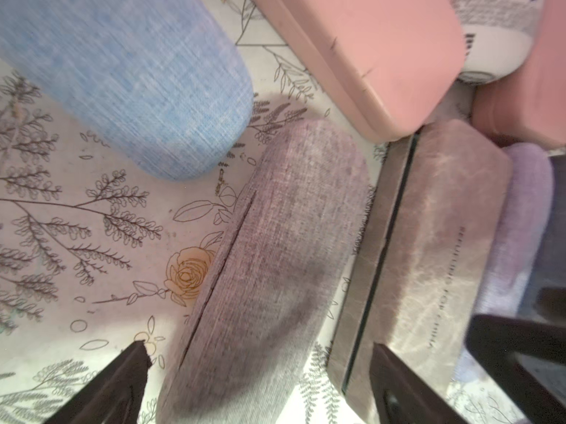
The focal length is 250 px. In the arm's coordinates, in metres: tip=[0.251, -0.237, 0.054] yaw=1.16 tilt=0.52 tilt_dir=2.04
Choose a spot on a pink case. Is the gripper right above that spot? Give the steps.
Pink case: pixel (528, 106)
Where the gripper would land: (261, 343)
Offset right in the image ~ 0.181 m
Offset up in the image ~ 0.108 m
Image right, in the arm's axes = (cos(yaw), sin(yaw)) = (cos(1.16), sin(1.16)) = (0.399, 0.917)
Image up, in the arm's axes = (-sin(yaw), cos(yaw)) = (-0.917, 0.399)
Move = offset right * image right + offset up * image up = 0.181 * (0.399, 0.917) + 0.108 * (-0.917, 0.399) = (-0.027, 0.209) m
Goal = tip + move = (0.251, -0.237) + (-0.027, 0.209) = (0.224, -0.028) m
Length of the move = sqrt((-0.027)**2 + 0.209**2) = 0.211 m
Lined up (within 0.02 m)? 0.211 >= 0.02, so no
